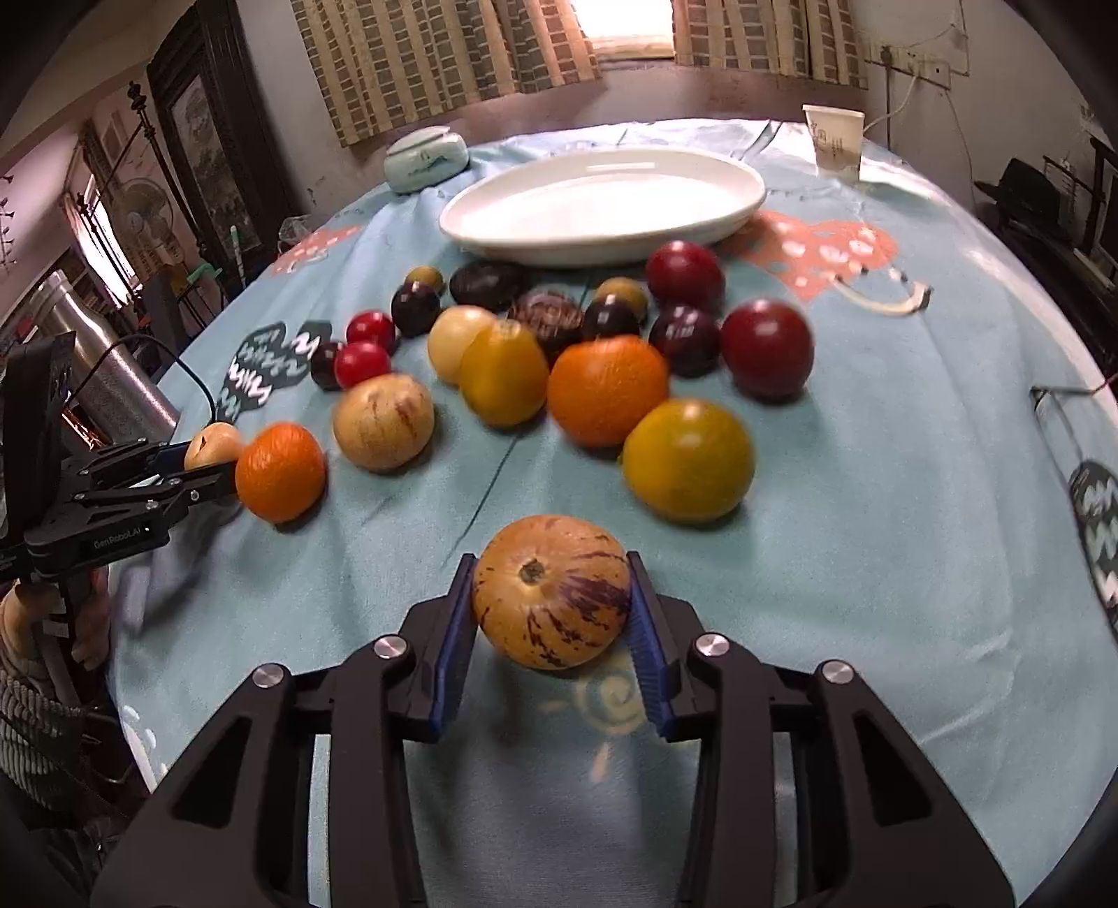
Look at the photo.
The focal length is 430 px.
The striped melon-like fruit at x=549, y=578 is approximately 38 millimetres in width.
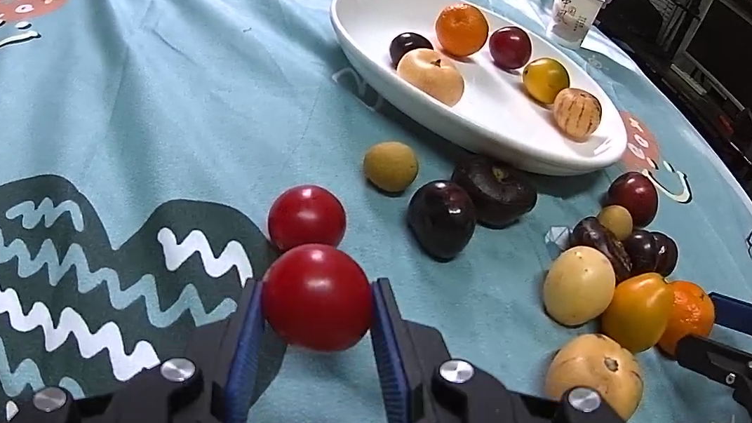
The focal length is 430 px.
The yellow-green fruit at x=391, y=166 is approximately 28 millimetres in width.
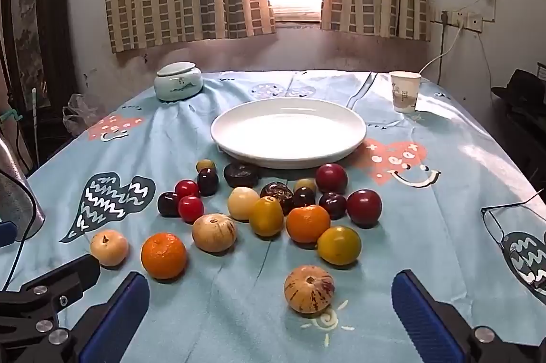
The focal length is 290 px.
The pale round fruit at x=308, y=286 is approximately 41 millimetres in width.
